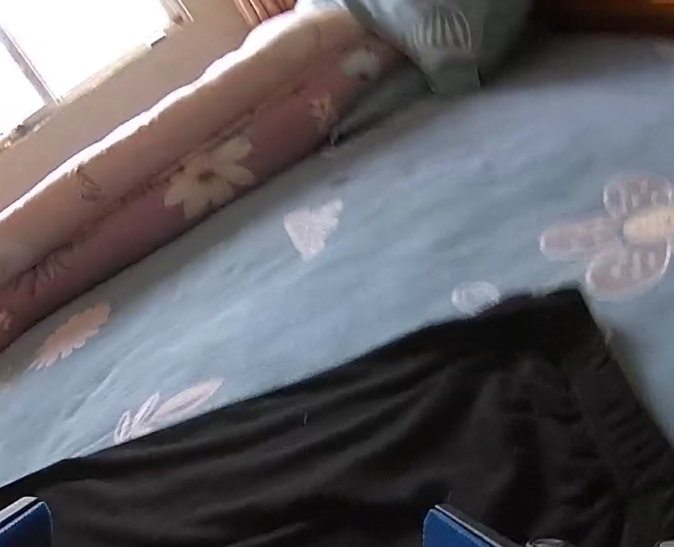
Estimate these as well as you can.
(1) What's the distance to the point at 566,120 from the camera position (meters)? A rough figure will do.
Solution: Approximately 0.55 meters
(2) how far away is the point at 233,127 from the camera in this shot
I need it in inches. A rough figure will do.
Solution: Approximately 36 inches
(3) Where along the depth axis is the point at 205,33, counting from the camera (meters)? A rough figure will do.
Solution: Approximately 2.27 meters
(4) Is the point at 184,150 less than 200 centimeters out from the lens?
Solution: Yes
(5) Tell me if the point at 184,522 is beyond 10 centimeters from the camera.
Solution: Yes
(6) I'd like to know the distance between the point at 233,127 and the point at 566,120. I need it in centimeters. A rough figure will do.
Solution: Approximately 54 centimeters
